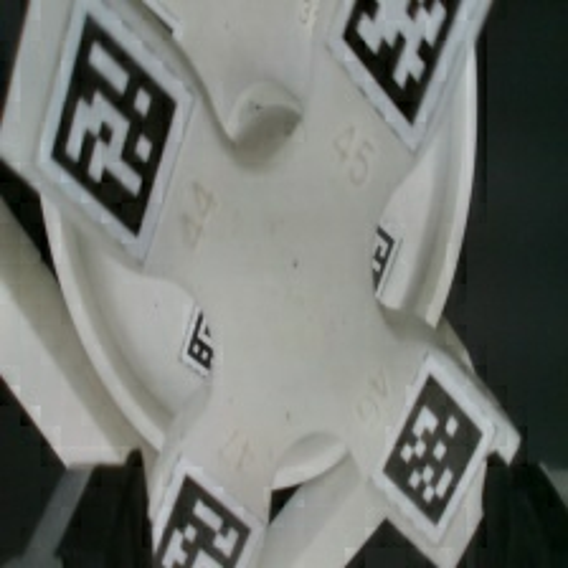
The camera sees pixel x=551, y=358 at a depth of 245 mm.
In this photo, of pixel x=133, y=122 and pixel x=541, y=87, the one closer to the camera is pixel x=133, y=122.
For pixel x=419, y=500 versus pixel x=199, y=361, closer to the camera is pixel x=419, y=500.
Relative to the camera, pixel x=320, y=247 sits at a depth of 92 mm.
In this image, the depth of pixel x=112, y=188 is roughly 86 mm.
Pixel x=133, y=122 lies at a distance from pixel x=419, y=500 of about 89 mm.
